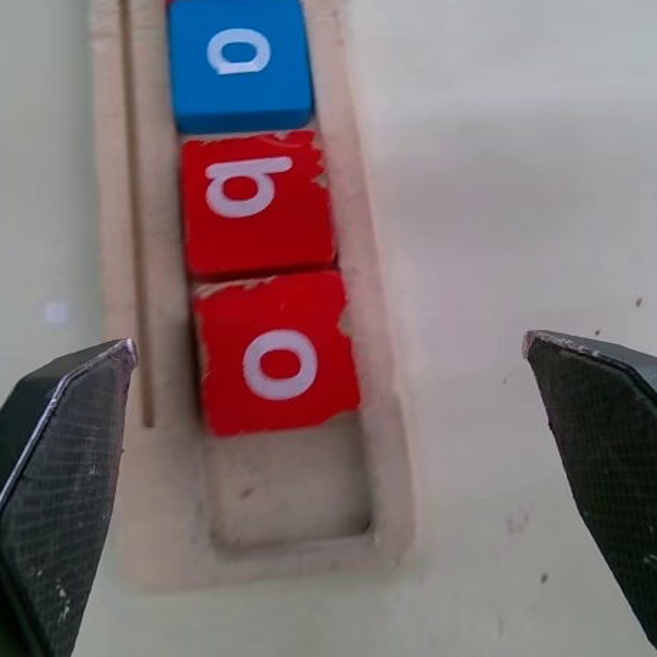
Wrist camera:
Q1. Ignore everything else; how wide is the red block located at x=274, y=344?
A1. Roughly 2.9 cm.

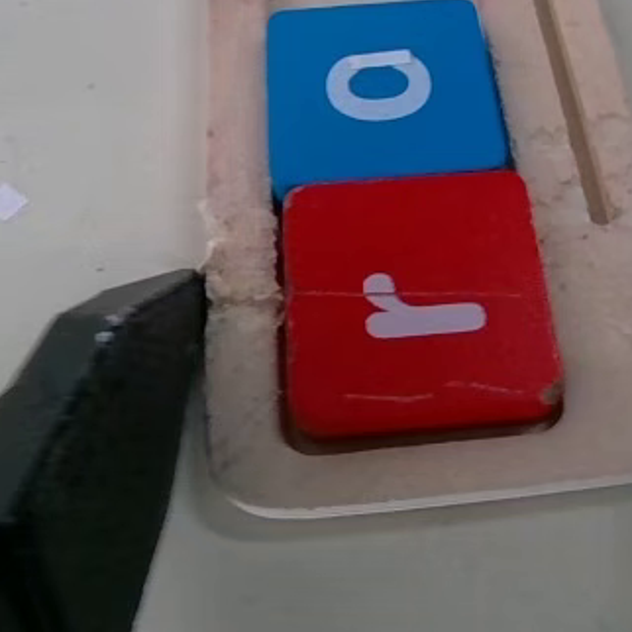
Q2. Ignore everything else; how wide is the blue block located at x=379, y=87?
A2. Roughly 3.0 cm.

